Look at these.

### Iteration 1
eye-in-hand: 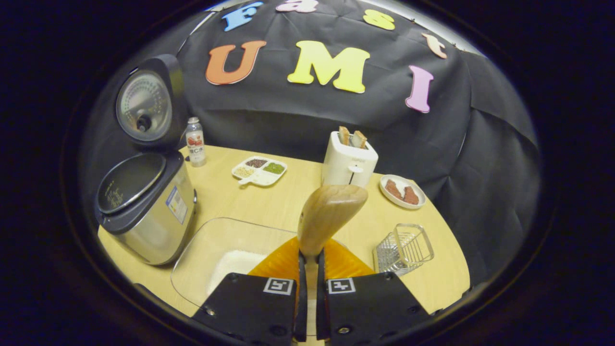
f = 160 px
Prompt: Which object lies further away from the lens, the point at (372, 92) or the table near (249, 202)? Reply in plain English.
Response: Looks like the point at (372, 92).

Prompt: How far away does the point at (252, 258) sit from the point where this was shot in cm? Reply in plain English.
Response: The point at (252, 258) sits about 22.0 centimeters away.

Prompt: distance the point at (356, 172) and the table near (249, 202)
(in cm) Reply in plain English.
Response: Looks like 28.0 centimeters.


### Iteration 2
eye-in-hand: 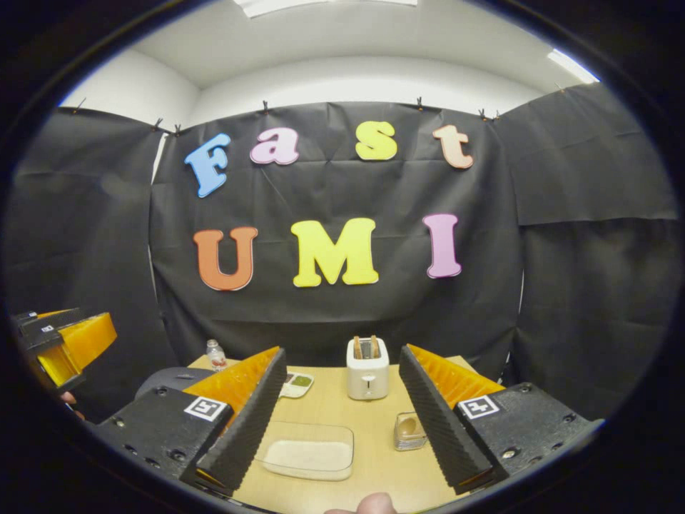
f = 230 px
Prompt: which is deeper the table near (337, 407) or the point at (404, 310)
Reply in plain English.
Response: The point at (404, 310) is farther.

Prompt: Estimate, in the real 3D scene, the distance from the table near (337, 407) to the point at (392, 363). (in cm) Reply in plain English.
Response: Approximately 44.2 centimeters.

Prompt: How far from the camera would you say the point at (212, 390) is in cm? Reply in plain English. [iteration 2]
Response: Around 7.6 centimeters.

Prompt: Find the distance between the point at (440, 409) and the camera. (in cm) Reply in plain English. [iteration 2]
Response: The camera is 6.6 centimeters from the point at (440, 409).

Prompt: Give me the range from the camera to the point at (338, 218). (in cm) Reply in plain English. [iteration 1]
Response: It's 8.6 centimeters away.

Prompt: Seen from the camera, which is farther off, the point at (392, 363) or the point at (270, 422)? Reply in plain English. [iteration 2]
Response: The point at (392, 363) is the farther one.

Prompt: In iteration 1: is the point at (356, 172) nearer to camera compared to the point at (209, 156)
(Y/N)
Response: Y

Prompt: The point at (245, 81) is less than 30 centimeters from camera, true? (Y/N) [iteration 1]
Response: N

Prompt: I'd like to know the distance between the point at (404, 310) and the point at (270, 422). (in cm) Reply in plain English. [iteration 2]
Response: About 71.5 centimeters.

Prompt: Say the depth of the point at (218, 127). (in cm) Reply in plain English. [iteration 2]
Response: Approximately 85.9 centimeters.

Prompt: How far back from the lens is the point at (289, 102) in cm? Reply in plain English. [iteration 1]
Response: Depth: 60.1 centimeters.

